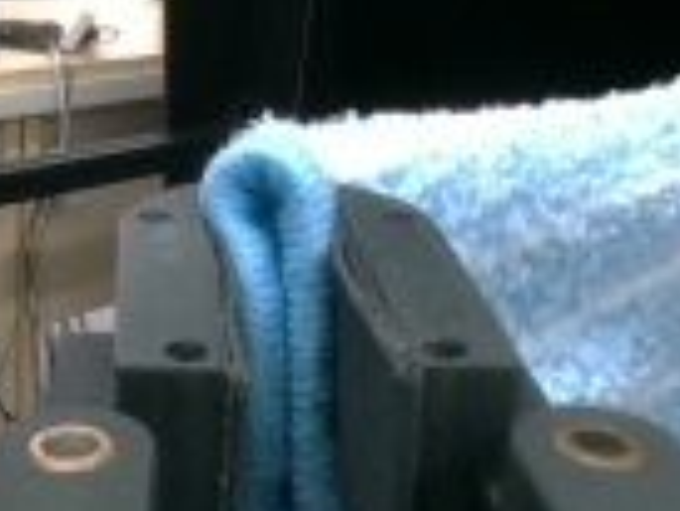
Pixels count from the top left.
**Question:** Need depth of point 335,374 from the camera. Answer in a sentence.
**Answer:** That's 0.10 meters.

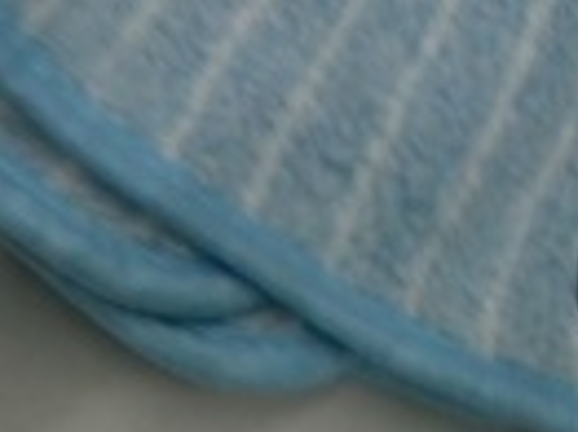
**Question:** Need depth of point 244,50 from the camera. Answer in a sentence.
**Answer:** That's 0.15 meters.

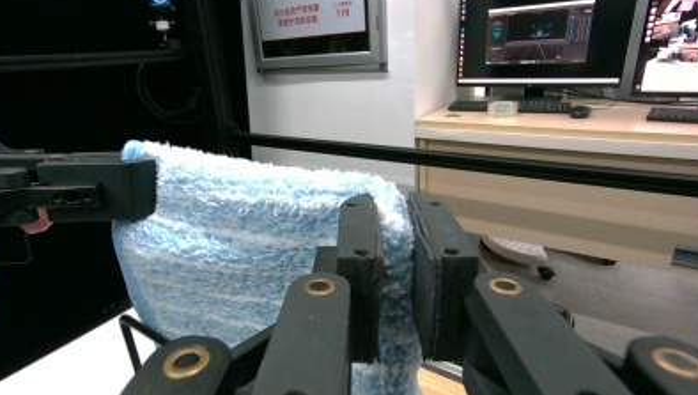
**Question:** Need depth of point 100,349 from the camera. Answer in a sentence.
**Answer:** That's 0.56 meters.

